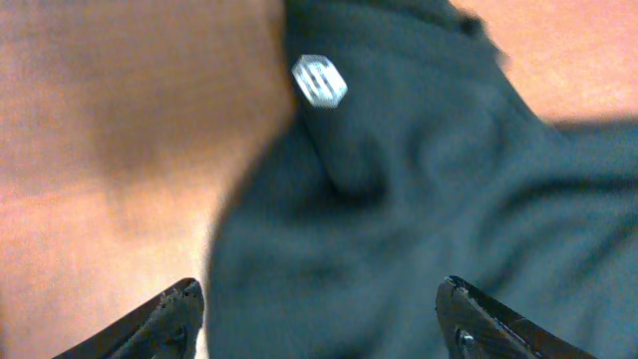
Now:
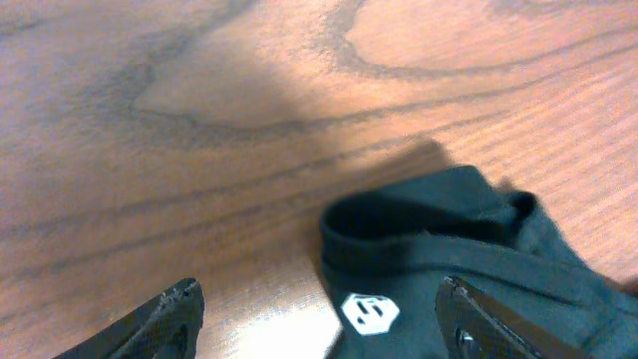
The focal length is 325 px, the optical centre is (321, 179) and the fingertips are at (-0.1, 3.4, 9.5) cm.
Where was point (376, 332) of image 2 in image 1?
[325, 106]
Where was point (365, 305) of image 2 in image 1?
[315, 75]
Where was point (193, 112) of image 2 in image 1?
out of view
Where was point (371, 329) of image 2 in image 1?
[321, 103]
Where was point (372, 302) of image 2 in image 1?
[319, 70]
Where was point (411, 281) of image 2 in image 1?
[360, 54]
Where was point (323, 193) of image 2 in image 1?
out of view
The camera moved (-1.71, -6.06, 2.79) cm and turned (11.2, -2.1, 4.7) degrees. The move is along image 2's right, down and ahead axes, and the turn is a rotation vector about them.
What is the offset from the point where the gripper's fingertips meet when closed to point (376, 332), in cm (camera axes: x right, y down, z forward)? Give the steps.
Same point in image 1: (325, 106)
Lens distortion: small
Corrected for the turn = (325, 106) rotated by (-11.2, 2.1, -4.7) degrees = (333, 170)
Parallax in y = 170 − 332 = -162 px
Pixels from centre = 170 − 179 = -9 px
Depth = (focal length × move down − pixels from centre × move ahead) / parallax = (325 × (-6.06) − (-9) × 2.79) / (-162) = (-1969.5 − (-25.11)) / (-162) = -1944.39 / (-162) = 12.0 cm
Right of the camera = (x − centre x) × depth / focal length = (376 − 321) × 12.0 / 325 = 2.0 cm
Down from the camera = (y − centre y) × depth / focal length = (332 − 179) × 12.0 / 325 = 5.6 cm
From the fingertips = (right, down, depth) − fingertips = (2.0, 5.6, 12.0) − (-0.1, 3.4, 9.5) = (2.1, 2.2, 2.5) cm
Between the fingers? no
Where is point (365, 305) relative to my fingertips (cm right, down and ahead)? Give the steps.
Same point in image 1: (315, 75)
Lens distortion: small
Corrected for the turn = (315, 75) rotated by (-11.2, 2.1, -4.7) degrees = (321, 142)
Parallax in y = 142 − 305 = -163 px
Pixels from centre = 142 − 179 = -37 px
Depth = (focal length × move down − pixels from centre × move ahead) / parallax = (325 × (-6.06) − (-37) × 2.79) / (-163) = (-1969.5 − (-103.23)) / (-163) = -1866.27 / (-163) = 11.4 cm
Right of the camera = (x − centre x) × depth / focal length = (365 − 321) × 11.4 / 325 = 1.5 cm
Down from the camera = (y − centre y) × depth / focal length = (305 − 179) × 11.4 / 325 = 4.4 cm
From the fingertips = (right, down, depth) − fingertips = (1.5, 4.4, 11.4) − (-0.1, 3.4, 9.5) = (1.6, 1.0, 1.9) cm
Between the fingers? no
